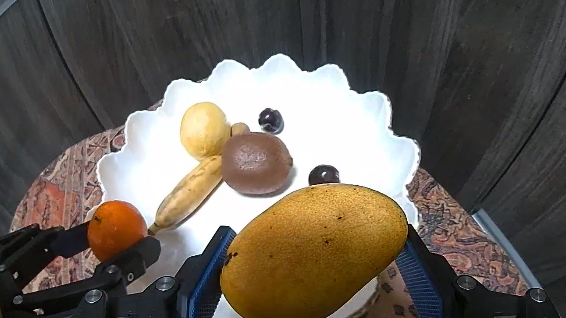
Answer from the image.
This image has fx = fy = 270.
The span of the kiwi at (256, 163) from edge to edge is 6 centimeters.
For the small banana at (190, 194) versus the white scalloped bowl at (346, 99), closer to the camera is the small banana.
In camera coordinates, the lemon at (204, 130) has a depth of 25 centimeters.
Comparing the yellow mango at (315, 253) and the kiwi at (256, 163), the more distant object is the kiwi.
